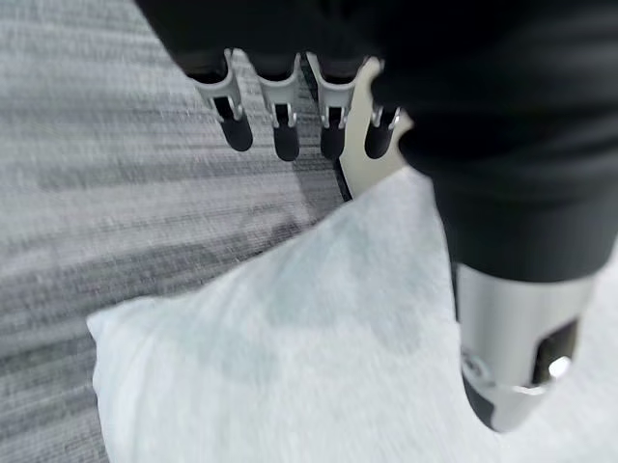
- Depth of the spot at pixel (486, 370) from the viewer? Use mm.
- 71 mm
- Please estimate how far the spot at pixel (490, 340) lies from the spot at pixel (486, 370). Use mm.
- 8 mm
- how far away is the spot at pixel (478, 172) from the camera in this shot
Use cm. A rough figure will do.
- 5 cm
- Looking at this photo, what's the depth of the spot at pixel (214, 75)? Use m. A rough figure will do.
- 0.12 m
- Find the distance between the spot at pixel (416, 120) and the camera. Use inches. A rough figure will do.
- 2 in
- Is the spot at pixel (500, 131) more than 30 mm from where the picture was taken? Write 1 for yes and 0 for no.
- 1
